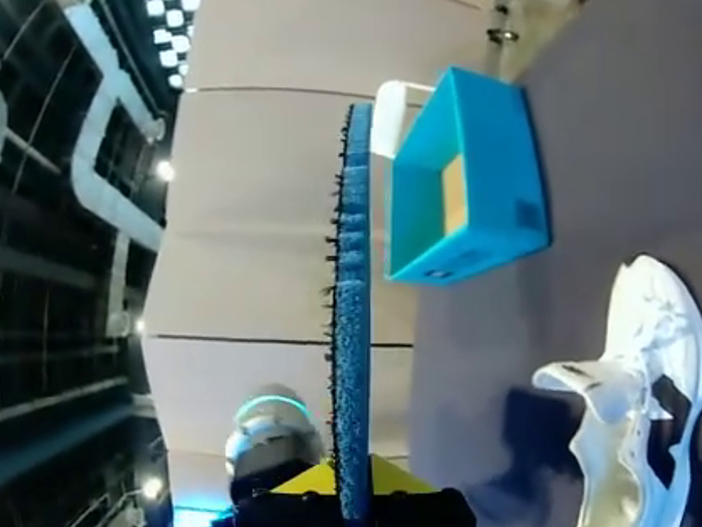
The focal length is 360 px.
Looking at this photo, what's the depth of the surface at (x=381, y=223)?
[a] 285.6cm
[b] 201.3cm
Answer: b
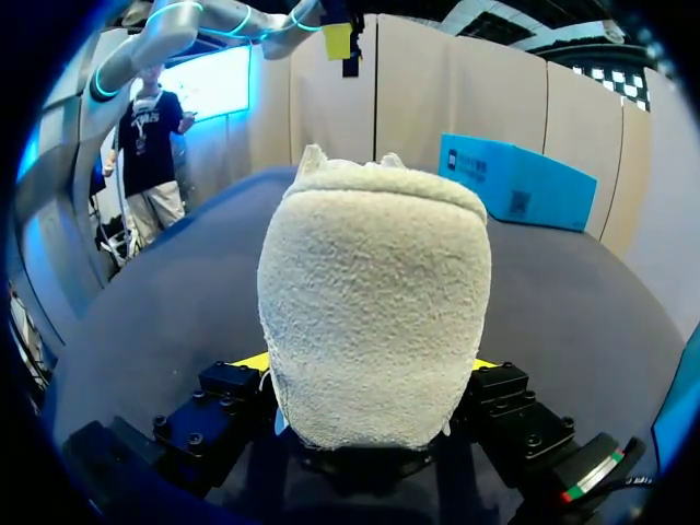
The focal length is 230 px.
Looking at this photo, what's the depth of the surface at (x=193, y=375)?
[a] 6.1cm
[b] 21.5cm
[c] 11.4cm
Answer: c
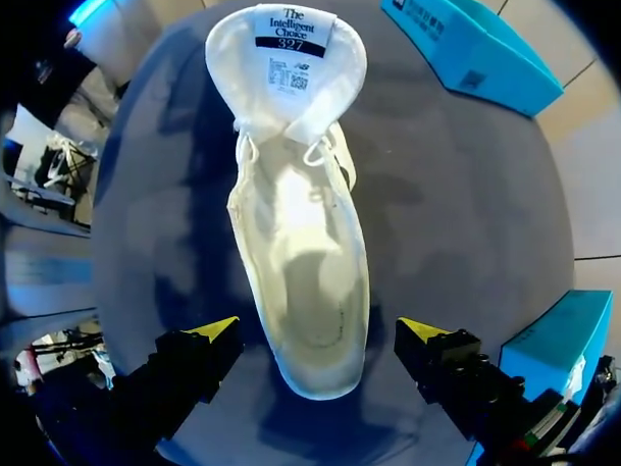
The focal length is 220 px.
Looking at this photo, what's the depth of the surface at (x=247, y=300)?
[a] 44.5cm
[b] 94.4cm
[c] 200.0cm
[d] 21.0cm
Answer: d
